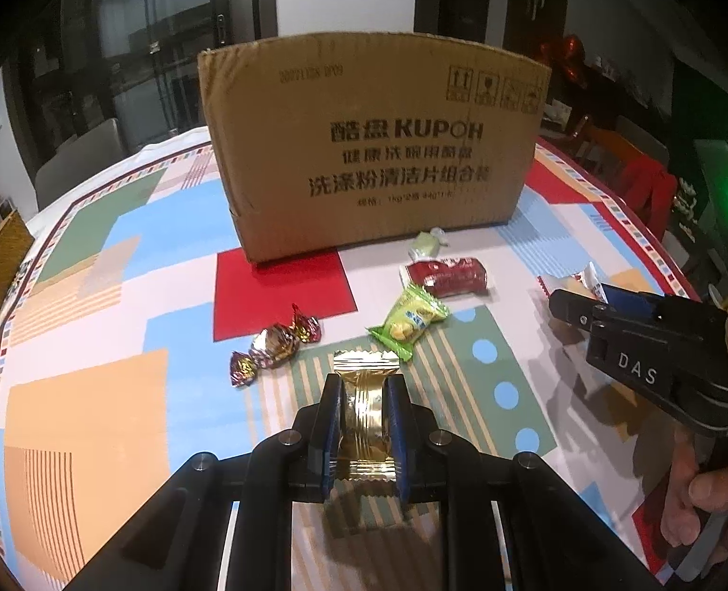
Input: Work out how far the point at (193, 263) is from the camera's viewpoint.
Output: 21.4 centimeters.
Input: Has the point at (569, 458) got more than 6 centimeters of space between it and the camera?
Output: Yes.
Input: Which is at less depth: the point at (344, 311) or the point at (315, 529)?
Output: The point at (315, 529).
